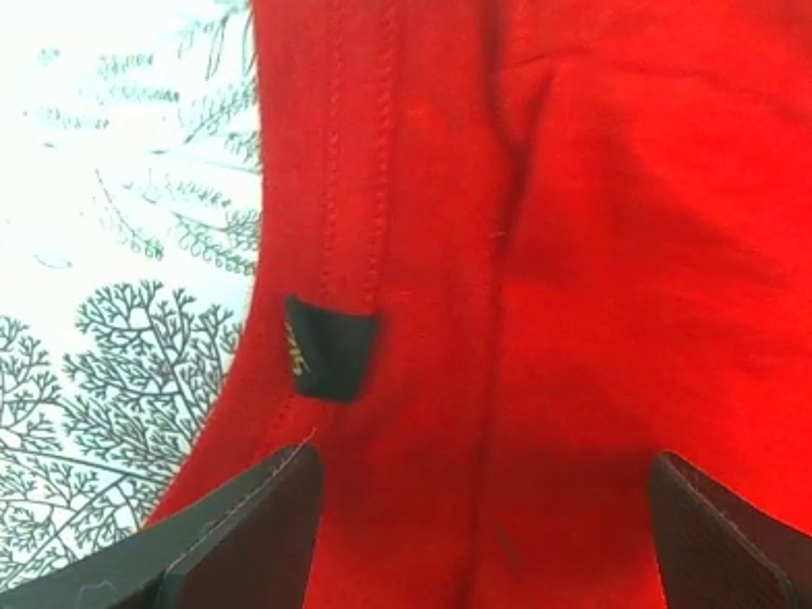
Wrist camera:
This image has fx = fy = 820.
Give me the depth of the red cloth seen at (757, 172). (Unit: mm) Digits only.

131

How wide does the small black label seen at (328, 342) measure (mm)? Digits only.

15

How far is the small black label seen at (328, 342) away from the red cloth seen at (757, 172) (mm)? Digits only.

77

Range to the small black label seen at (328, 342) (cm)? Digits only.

14.3

